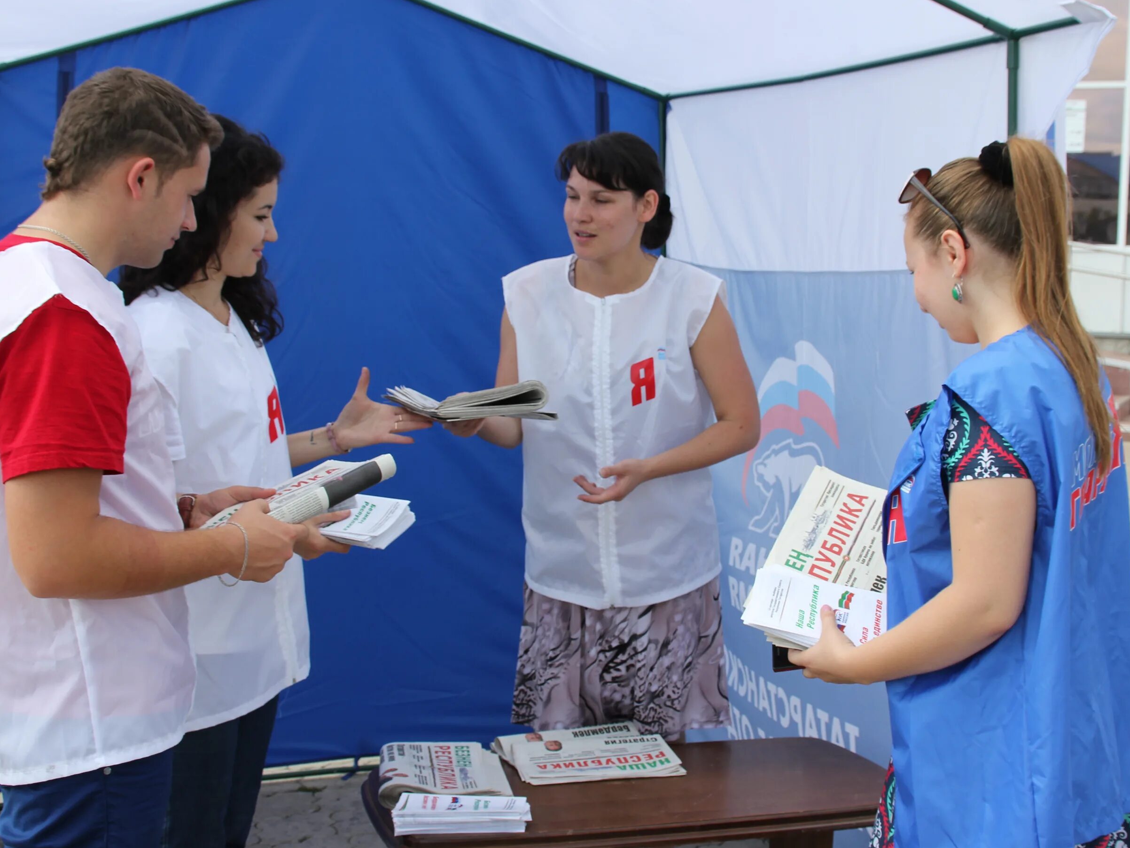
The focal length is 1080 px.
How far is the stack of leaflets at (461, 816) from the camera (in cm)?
226.0
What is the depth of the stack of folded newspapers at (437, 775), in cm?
250.6
